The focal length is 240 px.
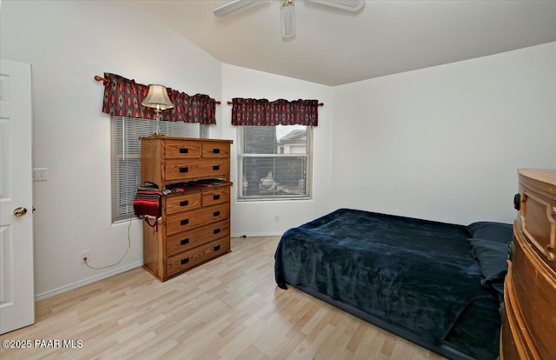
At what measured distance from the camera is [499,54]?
2715mm

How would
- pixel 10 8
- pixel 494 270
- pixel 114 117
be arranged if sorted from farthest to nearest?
pixel 114 117
pixel 10 8
pixel 494 270

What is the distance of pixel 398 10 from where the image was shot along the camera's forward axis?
2137mm

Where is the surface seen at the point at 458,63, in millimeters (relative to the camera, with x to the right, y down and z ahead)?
(2182, -1414, 2936)

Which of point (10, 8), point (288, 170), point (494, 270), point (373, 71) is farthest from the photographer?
point (288, 170)

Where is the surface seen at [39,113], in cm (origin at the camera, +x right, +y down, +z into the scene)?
(-205, -57, 209)

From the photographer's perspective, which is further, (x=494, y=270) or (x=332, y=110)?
(x=332, y=110)

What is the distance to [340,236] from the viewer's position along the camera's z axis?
7.83ft

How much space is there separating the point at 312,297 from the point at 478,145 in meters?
2.63

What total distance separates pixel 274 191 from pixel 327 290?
83.4 inches

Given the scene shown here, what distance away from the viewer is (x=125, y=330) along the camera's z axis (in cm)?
182

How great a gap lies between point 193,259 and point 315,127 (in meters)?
2.70

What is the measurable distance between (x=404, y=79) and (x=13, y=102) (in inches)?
159

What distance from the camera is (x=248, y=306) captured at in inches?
83.5

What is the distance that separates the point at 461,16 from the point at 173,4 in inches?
109

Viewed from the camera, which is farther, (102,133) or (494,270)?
(102,133)

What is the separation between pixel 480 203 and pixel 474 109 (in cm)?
113

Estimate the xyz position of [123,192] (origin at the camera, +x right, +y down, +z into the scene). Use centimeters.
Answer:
(-175, 14, 275)

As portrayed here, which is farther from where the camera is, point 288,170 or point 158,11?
point 288,170

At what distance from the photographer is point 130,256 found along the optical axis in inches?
109

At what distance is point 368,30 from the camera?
2.46 meters

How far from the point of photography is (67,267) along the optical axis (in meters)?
2.30

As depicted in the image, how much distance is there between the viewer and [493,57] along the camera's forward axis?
2.75 metres
